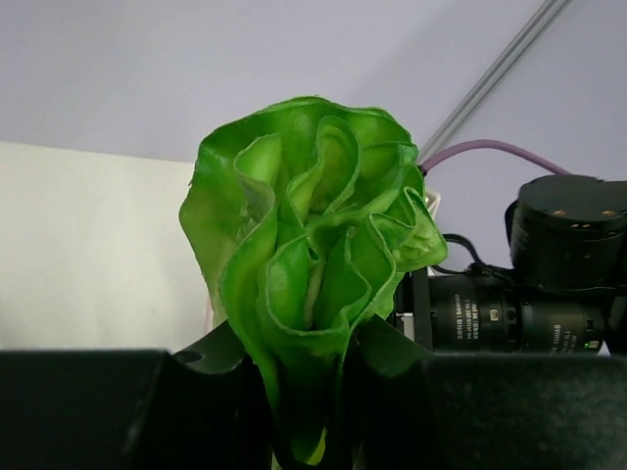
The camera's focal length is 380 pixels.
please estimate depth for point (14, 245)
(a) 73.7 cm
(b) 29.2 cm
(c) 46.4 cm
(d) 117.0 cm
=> c
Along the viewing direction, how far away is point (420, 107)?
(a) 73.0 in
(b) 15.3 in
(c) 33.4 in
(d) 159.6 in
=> c
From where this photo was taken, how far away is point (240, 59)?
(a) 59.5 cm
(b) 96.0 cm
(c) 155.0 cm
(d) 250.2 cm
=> a
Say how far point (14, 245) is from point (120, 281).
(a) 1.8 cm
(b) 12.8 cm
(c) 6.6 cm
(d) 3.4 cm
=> b
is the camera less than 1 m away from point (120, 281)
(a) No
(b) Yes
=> b
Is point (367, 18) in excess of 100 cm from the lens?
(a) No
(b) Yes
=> a
